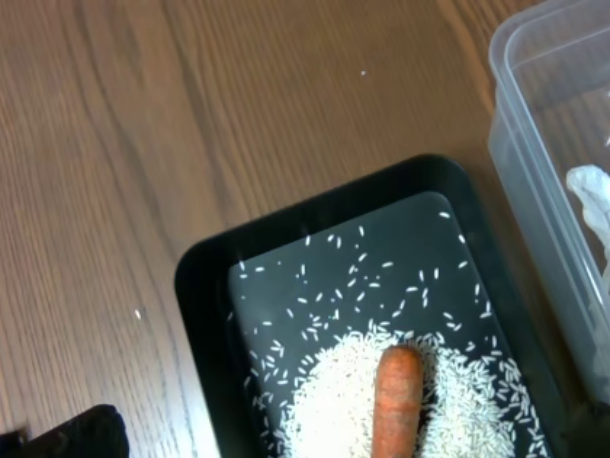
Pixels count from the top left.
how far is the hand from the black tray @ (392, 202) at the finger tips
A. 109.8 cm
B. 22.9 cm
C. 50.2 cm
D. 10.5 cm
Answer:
B
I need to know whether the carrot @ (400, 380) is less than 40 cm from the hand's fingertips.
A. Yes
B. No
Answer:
A
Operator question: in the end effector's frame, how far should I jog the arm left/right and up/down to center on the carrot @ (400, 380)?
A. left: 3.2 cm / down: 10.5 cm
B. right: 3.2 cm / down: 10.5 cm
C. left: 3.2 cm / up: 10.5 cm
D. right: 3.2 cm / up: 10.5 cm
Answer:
B
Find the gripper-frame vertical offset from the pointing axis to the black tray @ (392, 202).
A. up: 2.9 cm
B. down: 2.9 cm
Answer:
B
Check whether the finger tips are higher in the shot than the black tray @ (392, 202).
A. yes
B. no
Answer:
B
